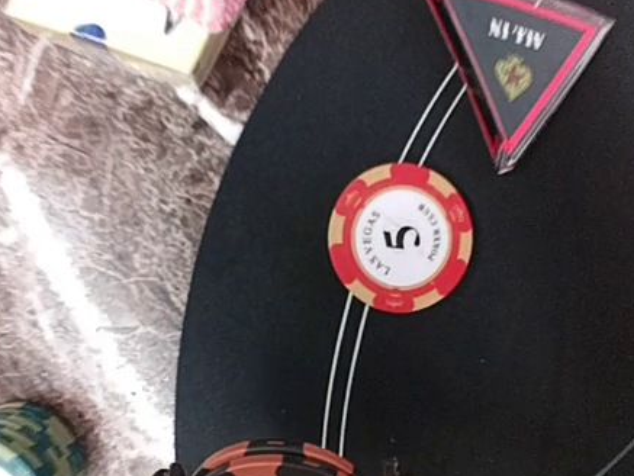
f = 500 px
Prompt: What is the distance between the camera and the round black mat at (583,327)? Tell me briefly.
Response: About 15 centimetres from the camera.

Prompt: Estimate how far from the lens the surface at (406,232) is. Tell me briefly.
Response: 13 centimetres, roughly.

Prompt: Report the point-to-point distance between the round black mat at (583,327) and the surface at (266,128). Tell me briefly.
Response: 12 centimetres

Prompt: what depth is the surface at (50,66) at
Tell me briefly.
Response: I'd estimate 14 centimetres.

Prompt: How far from the camera would you say the surface at (103,450) is? Tell me briefly.
Response: Approximately 14 centimetres.

Prompt: Any idea how far the surface at (50,66) is from the surface at (103,450)? Tell me briefly.
Response: I get 12 centimetres.

Prompt: Can you tell how far the surface at (102,472) is from the camera? Tell me briefly.
Response: The camera is 14 centimetres from the surface at (102,472).

Prompt: Length of the straight line joining the surface at (293,414) and the surface at (102,472)? Tell me briefly.
Response: Roughly 7 centimetres.

